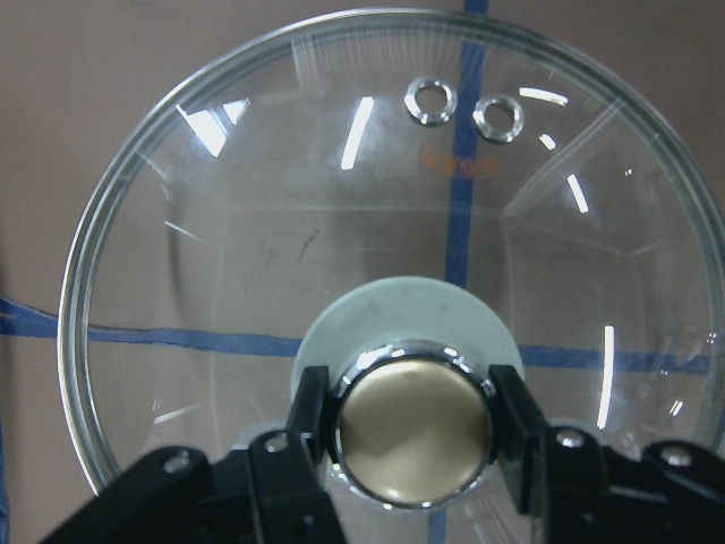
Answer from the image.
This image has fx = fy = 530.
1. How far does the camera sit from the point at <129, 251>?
26.1cm
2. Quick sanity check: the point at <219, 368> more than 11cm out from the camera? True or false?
True
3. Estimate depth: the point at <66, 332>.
17.8cm
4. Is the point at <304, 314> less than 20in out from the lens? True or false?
True
